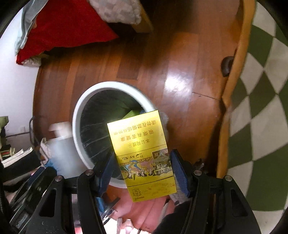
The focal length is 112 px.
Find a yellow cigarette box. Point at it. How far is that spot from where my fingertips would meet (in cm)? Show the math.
Where the fingertips would meet: pixel (144, 152), depth ≈ 12.9 cm
Yellow cigarette box: pixel (142, 153), depth ≈ 11.1 cm
Forward = object depth - fingertip depth = 11.1 - 12.9 = -1.8 cm
Right of the fingertips ≈ -0.2 cm
Down from the fingertips ≈ -0.5 cm
Total distance = √(forward² + right² + down²) = √((-1.8)² + (-0.2)² + (-0.5)²) = 1.9 cm
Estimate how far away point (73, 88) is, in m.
0.632
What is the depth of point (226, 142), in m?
0.209
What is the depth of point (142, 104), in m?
0.184
